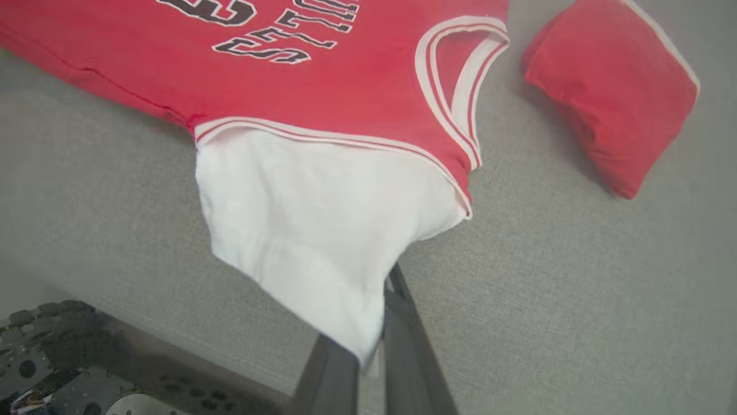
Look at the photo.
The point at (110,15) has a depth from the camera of 0.211 m.
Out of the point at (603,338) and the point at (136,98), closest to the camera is the point at (136,98).
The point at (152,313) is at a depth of 0.220 m.
